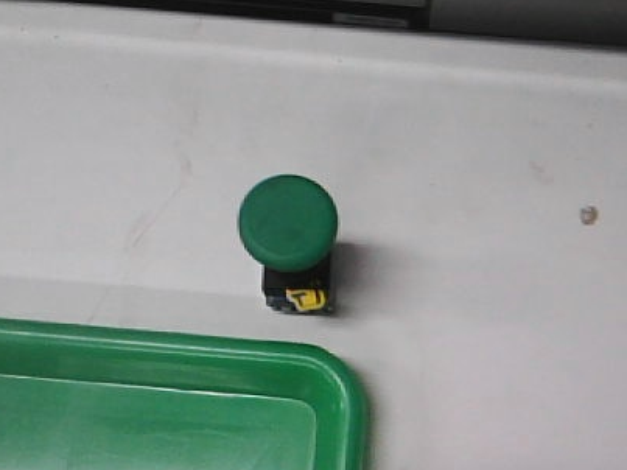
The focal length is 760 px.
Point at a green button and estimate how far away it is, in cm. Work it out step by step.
Location: (288, 218)
Opposite edges: (238, 223), (336, 223)
Apparent span = 336 - 238 = 98 px
True span: about 3.7 cm
Depth = focal length * true span / apparent span = 760 * 3.7 / 98 = 28.7 cm
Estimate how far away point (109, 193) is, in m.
0.372
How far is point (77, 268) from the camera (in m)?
0.361
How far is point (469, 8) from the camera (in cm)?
38.8
